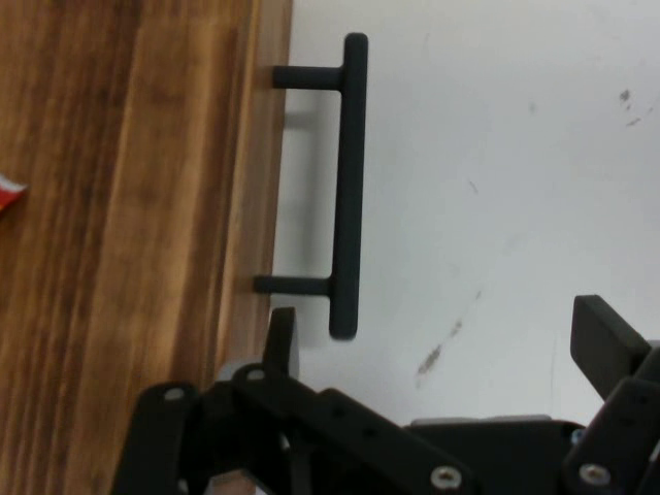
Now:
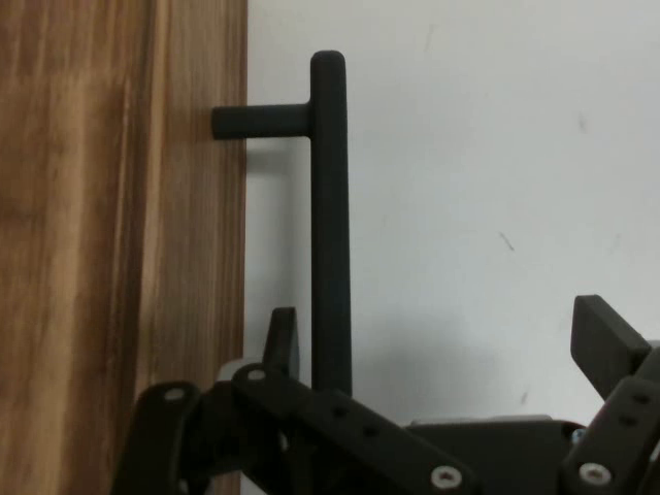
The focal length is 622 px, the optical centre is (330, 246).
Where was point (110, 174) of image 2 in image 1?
[226, 80]
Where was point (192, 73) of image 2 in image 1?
[268, 35]
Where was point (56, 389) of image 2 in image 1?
[188, 200]
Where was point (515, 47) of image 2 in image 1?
[487, 54]
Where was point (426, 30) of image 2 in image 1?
[423, 36]
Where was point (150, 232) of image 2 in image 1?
[246, 120]
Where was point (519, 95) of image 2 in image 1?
[488, 87]
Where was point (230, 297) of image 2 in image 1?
[271, 206]
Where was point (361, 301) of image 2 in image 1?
[363, 223]
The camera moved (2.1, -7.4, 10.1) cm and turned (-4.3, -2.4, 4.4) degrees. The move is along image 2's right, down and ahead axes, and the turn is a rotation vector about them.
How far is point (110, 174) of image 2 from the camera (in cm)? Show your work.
In image 1: (226, 80)
Lens distortion: small
Without the rotation = (226, 80) rotated by (4.3, 2.4, -4.4) degrees = (236, 38)
Shift in y = 38 − 174 = -136 px
Pixels from centre = 38 − 246 = -208 px
Depth = (focal length × move down − pixels from centre × move ahead) ÷ shift = (622 × (-7.4) − (-208) × 10.1) ÷ (-136) = (-4602.8 − (-2100.8)) ÷ (-136) = -2502 ÷ (-136) = 18.4 cm
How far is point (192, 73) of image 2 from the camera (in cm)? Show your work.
In image 1: (268, 35)
Lens distortion: small
Without the rotation = (268, 35) rotated by (4.3, 2.4, -4.4) degrees = (275, -13)
Shift in y = -13 − 73 = -86 px
Pixels from centre = -13 − 246 = -259 px
Depth = (focal length × move down − pixels from centre × move ahead) ÷ shift = (622 × (-7.4) − (-259) × 10.1) ÷ (-86) = (-4602.8 − (-2615.9)) ÷ (-86) = -1986.9 ÷ (-86) = 23.1 cm
